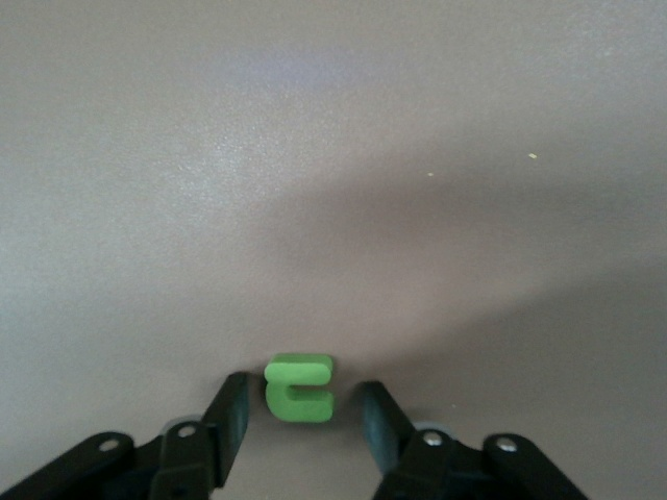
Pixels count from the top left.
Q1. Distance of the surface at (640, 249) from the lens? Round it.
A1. 13 cm

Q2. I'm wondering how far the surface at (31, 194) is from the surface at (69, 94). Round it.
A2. 4 cm

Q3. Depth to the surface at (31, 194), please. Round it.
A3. 15 cm

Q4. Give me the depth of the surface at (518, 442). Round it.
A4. 11 cm

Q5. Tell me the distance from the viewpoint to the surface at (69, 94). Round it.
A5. 14 cm

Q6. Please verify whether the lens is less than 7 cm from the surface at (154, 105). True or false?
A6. false

